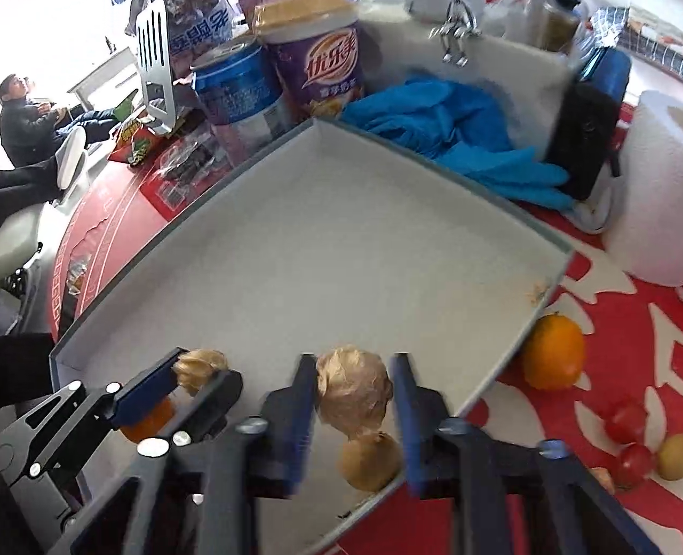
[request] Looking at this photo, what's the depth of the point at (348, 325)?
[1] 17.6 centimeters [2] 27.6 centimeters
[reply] [1]
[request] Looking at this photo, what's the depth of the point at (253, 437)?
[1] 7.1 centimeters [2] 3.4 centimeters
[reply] [1]
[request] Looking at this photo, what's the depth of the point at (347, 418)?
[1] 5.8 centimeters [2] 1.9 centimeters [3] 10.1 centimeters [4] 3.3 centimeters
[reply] [3]
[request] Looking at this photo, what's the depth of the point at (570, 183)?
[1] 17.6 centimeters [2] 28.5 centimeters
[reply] [1]
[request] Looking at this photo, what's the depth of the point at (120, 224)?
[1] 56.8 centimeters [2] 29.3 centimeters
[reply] [2]
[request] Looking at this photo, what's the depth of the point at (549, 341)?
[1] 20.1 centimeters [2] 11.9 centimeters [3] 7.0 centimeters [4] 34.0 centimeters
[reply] [2]
